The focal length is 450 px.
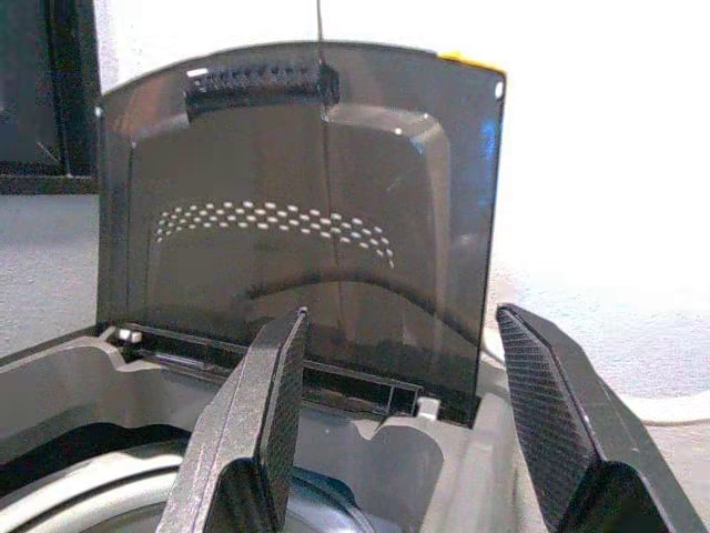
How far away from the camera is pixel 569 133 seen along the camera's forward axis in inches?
18.55

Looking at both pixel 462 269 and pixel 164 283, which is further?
pixel 164 283

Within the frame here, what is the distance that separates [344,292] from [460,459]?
0.566 feet

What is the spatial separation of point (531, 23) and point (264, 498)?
1.760ft

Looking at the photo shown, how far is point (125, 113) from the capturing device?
1.577ft

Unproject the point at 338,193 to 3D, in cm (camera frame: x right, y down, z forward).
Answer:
(-1.5, -5.8, 39.5)

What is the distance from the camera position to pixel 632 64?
0.445 metres

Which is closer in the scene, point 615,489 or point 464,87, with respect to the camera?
point 615,489

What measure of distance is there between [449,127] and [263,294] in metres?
0.237

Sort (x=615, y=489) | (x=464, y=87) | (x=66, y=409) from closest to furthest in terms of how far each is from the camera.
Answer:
(x=615, y=489) < (x=464, y=87) < (x=66, y=409)

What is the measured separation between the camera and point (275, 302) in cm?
44.3

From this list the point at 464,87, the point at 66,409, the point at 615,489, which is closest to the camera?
the point at 615,489

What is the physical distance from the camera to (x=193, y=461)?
70 millimetres

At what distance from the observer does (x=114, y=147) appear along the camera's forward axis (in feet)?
1.637

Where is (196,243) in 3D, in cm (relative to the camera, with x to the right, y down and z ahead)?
(-16.8, -1.7, 47.3)

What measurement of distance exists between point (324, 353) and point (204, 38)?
0.479 meters

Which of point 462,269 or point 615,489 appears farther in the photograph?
point 462,269

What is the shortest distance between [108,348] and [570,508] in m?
0.513

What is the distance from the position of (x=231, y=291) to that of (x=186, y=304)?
0.211 feet

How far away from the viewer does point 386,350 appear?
0.393 m

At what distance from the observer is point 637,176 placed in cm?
45.2

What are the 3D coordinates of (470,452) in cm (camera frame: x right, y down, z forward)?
(7.5, 12.5, 29.2)

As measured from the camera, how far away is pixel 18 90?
0.612 meters
